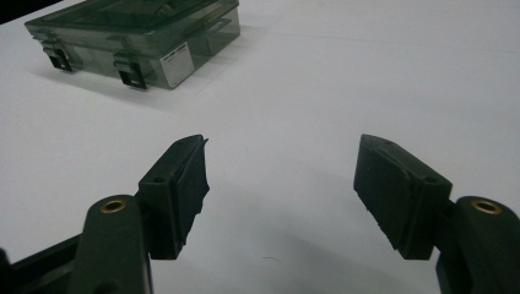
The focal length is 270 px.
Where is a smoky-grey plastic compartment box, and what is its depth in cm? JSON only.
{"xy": [140, 41], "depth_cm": 21.2}
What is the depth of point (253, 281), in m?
0.120
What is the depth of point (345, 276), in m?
0.117
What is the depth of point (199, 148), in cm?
9.2
